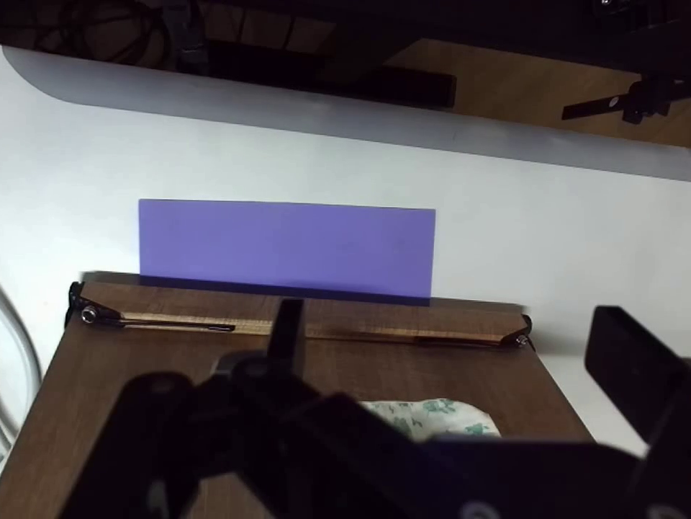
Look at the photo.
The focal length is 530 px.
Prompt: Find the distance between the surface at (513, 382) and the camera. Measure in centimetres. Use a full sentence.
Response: In camera coordinates, the surface at (513, 382) has a depth of 44.5 centimetres.

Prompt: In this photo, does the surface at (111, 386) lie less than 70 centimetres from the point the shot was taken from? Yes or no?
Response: Yes.

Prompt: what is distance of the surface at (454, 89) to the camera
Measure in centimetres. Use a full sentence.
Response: The camera is separated from the surface at (454, 89) by 133.1 centimetres.

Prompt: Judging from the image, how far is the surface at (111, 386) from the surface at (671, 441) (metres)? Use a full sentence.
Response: A straight line from the surface at (111, 386) to the surface at (671, 441) would be 0.343 metres long.

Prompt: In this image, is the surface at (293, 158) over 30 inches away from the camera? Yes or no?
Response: No.

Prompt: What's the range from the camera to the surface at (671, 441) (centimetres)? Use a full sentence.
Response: The surface at (671, 441) is at a depth of 8.7 centimetres.

